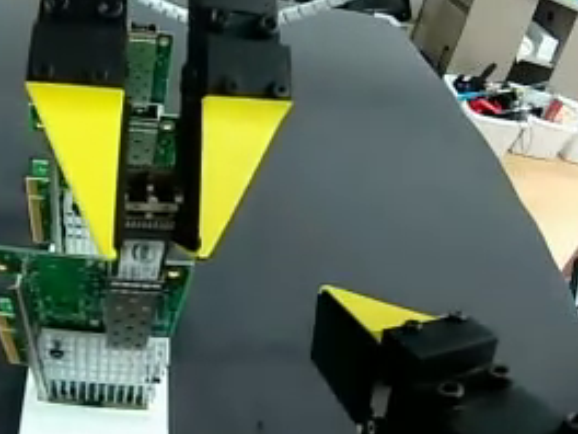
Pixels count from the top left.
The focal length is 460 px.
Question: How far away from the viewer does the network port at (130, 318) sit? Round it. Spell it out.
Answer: fourteen centimetres

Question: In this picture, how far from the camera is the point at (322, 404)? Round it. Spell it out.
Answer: twenty-eight centimetres

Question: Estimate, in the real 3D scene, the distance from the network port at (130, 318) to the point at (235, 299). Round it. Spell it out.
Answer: seventeen centimetres

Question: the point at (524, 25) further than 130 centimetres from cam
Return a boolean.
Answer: true

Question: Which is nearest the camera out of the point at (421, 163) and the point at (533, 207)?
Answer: the point at (421, 163)

